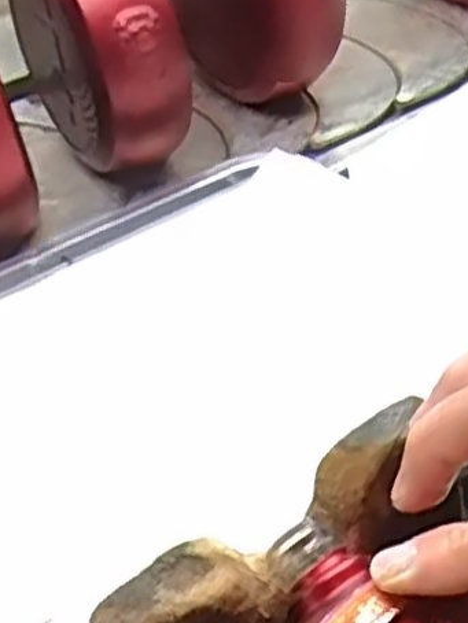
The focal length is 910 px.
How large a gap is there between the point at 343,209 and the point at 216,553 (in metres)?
0.352

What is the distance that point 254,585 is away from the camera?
0.255 meters

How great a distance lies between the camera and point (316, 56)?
65.2cm

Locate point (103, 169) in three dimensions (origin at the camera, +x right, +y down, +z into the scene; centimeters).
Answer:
(-7.9, -8.6, 60.8)

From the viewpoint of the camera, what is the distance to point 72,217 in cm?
58.9

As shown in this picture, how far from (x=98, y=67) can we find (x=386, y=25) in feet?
0.994

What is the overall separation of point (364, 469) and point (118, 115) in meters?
0.351

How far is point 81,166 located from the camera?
0.625 m

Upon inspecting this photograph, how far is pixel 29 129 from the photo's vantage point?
26.48 inches

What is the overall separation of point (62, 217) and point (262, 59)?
0.193 m

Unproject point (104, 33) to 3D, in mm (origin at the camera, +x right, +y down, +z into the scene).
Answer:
(-66, -146, 533)

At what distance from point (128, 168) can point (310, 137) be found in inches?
5.05

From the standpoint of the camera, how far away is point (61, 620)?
330 mm

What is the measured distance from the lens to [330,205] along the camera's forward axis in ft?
1.827

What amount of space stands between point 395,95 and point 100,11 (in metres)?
0.233

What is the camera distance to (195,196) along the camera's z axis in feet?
1.777

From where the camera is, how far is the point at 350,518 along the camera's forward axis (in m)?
0.264

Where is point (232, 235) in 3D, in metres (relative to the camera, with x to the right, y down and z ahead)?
(0.001, -0.043, 0.551)
